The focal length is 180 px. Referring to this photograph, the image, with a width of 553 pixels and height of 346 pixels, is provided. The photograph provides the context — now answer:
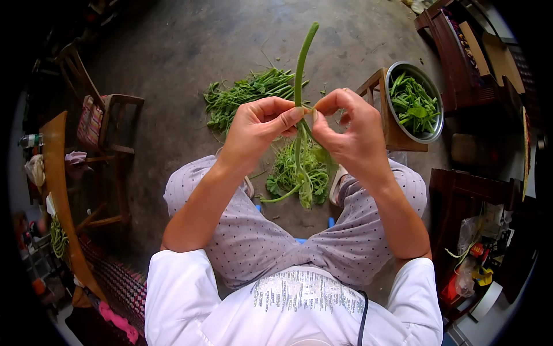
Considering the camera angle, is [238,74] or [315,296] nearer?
[315,296]

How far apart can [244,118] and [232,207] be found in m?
0.25

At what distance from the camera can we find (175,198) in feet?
0.96

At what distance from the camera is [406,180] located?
27.1 centimetres

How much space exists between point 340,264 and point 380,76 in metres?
0.60

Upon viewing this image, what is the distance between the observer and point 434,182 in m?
0.73

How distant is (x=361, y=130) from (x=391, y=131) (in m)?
0.40

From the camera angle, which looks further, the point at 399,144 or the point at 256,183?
the point at 256,183

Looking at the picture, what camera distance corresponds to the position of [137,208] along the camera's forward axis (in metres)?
0.83

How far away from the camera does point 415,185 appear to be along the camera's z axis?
0.26 metres

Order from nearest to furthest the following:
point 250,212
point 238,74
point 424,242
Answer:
1. point 424,242
2. point 250,212
3. point 238,74

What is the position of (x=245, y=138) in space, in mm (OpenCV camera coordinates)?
(-39, -40, 200)

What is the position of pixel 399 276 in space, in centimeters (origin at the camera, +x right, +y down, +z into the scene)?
(21.2, 18.0, 21.7)

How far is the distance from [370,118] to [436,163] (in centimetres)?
105.4

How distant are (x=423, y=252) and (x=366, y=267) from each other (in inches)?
5.86

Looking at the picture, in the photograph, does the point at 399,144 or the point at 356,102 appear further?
the point at 399,144

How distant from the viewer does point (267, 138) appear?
0.665ft

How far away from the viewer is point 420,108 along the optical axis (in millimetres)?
354

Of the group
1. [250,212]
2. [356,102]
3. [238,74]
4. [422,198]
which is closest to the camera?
[356,102]

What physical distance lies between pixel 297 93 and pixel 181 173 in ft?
0.90

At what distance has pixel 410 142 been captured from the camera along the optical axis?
1.473ft

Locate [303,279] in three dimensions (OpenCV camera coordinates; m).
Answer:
(0.046, 0.194, 0.283)

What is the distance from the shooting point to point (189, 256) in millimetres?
246
